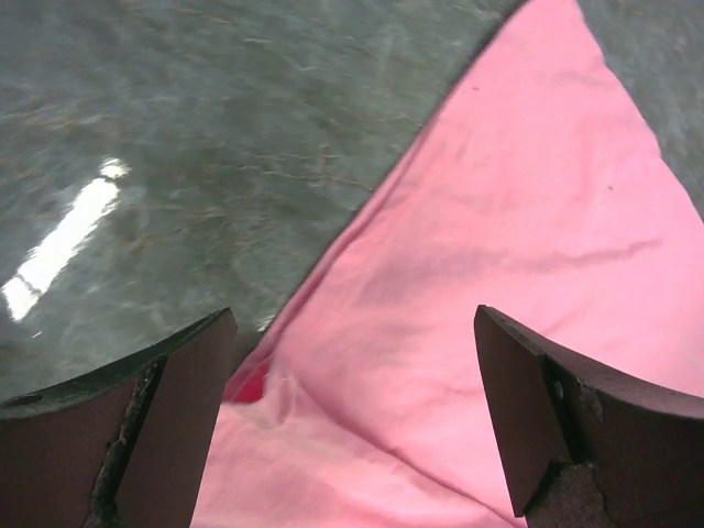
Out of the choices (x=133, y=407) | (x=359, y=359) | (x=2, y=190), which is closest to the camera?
(x=133, y=407)

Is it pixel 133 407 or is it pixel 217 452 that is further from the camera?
pixel 217 452

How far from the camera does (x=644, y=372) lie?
1.124 feet

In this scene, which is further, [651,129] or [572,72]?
[651,129]

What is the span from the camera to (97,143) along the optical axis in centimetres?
17.6

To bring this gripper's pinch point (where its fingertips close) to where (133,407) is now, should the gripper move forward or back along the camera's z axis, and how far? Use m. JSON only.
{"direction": "back", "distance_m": 0.065}

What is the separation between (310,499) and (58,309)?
0.159m

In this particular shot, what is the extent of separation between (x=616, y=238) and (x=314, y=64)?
0.241 meters

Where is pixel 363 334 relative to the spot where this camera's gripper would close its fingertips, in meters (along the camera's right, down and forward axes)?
(0.004, 0.019, 0.088)

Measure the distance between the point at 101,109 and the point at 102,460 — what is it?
0.153 metres

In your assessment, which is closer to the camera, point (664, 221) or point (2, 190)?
point (2, 190)

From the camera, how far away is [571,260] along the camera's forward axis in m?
0.289

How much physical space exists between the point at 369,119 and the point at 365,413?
16.0cm

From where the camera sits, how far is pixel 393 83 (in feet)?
0.734

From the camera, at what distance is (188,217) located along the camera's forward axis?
195 mm

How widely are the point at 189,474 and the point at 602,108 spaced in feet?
1.010

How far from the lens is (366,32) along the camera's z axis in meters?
0.214

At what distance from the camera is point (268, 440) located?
21.8 cm

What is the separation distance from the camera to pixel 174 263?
195mm

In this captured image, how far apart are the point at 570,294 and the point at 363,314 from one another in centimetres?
15.3

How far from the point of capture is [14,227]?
0.556 ft

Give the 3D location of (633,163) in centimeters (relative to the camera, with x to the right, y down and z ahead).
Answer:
(19.3, -7.2, 29.9)

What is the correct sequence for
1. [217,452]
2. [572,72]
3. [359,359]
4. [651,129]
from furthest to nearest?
[651,129], [572,72], [359,359], [217,452]

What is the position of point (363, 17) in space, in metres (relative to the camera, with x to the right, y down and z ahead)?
(0.003, -0.123, 0.212)

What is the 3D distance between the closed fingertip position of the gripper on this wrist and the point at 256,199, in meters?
0.089

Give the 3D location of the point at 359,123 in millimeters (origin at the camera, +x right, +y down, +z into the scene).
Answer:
(0, -72, 220)

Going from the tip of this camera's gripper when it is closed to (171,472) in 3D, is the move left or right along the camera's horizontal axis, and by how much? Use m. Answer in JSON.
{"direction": "left", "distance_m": 0.042}
